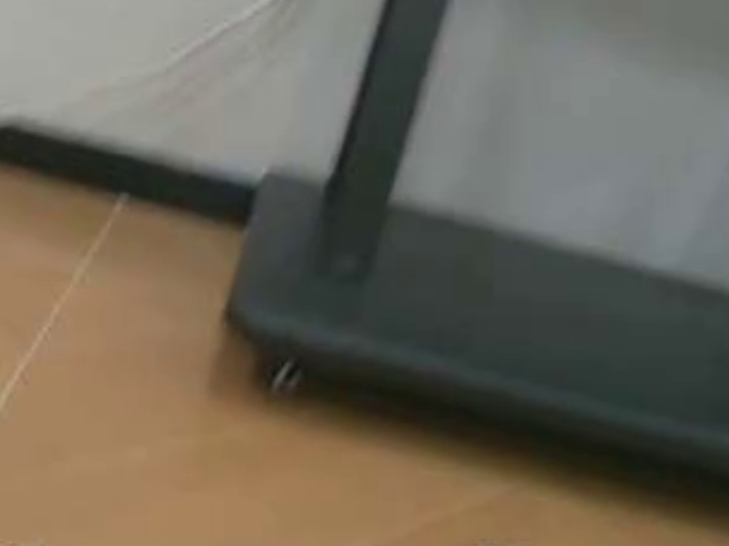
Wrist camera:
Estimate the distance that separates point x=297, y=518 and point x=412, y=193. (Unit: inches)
22 in
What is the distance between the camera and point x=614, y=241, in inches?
45 in
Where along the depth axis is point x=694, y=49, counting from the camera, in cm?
107 cm
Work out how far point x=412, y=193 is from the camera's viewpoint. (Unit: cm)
109 cm
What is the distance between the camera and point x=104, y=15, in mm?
1009 mm
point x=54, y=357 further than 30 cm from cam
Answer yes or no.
yes
